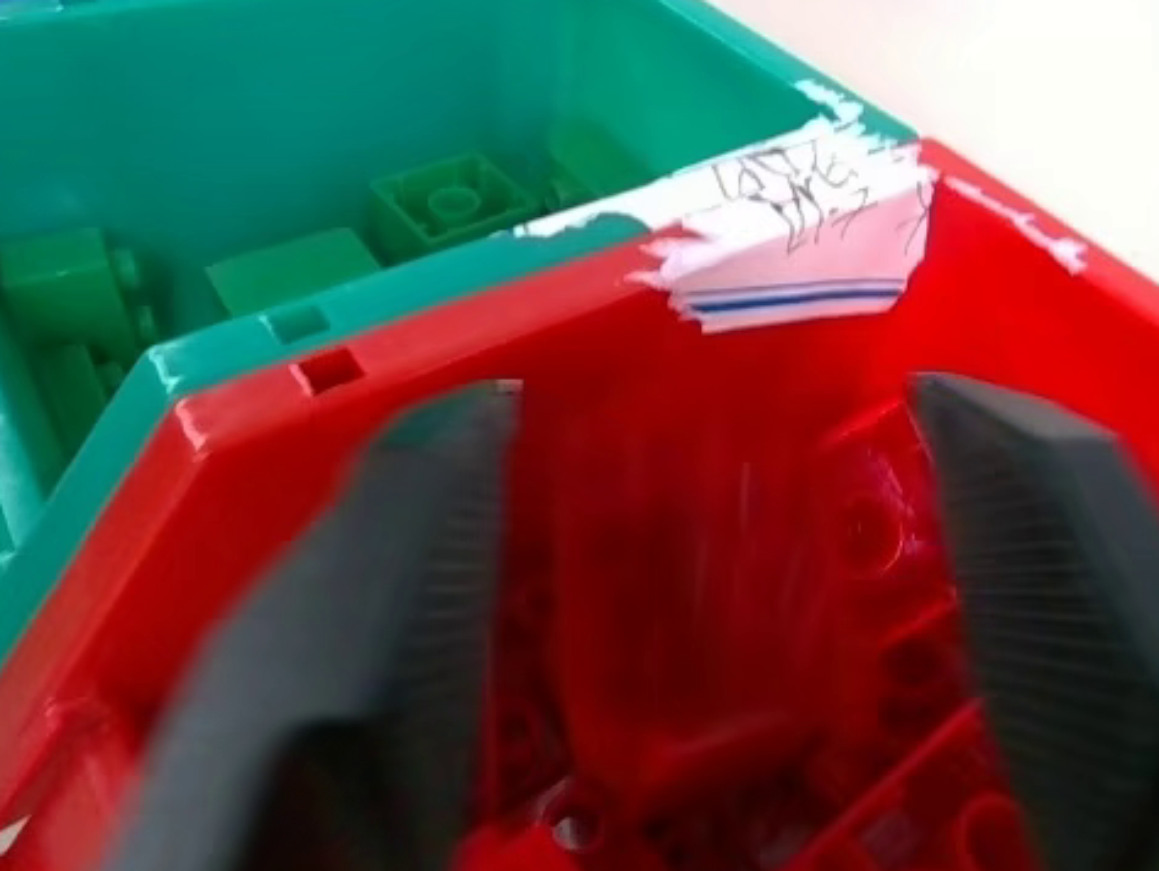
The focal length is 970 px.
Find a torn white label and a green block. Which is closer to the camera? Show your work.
Torn white label: at (798, 223), depth ≈ 16.2 cm
Green block: at (282, 272), depth ≈ 22.7 cm
Comparison: 16.2 < 22.7
Closer: torn white label
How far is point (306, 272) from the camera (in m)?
0.227
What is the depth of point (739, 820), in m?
0.143
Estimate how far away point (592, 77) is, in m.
0.257
